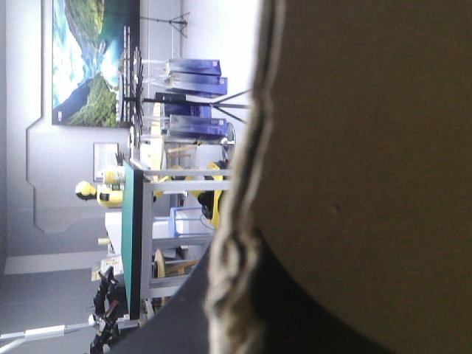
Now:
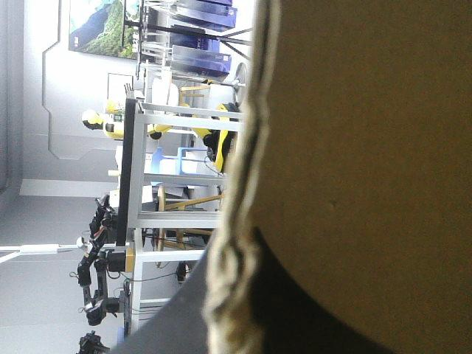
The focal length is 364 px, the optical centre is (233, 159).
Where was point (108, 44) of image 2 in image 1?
[92, 116]
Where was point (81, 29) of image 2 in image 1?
[64, 104]
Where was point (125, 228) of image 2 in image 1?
[138, 300]
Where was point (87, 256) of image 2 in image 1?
[100, 334]
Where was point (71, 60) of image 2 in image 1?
[55, 134]
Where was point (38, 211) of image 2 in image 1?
[26, 291]
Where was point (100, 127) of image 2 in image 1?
[94, 197]
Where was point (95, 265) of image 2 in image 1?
[109, 344]
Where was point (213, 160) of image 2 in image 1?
[209, 217]
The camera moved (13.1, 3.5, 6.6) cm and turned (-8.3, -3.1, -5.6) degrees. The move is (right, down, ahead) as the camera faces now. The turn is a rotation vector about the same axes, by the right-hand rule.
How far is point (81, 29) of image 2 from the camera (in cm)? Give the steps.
Match in image 1: (64, 104)
Lens distortion: small
With the camera's turn undone = (64, 104) rotated by (8.3, 3.1, 5.6) degrees = (91, 35)
Shift in x = 91 - 81 = 10 px
Pixels from centre = 91 - 233 = -142 px
Depth = (focal length × move right - pixels from centre × move ahead) / shift = (364 × 13.1 - (-142) × 6.6) / 10 = (4768.4 - (-937.2)) / 10 = 5705.6 / 10 = 570.6 cm
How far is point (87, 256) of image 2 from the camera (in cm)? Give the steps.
Match in image 1: (100, 334)
Lens distortion: small
With the camera's turn undone = (100, 334) rotated by (8.3, 3.1, 5.6) degrees = (116, 259)
Shift in x = 116 - 87 = 29 px
Pixels from centre = 116 - 233 = -117 px
Depth = (focal length × move right - pixels from centre × move ahead) / shift = (364 × 13.1 - (-117) × 6.6) / 29 = (4768.4 - (-772.2)) / 29 = 5540.6 / 29 = 191.1 cm
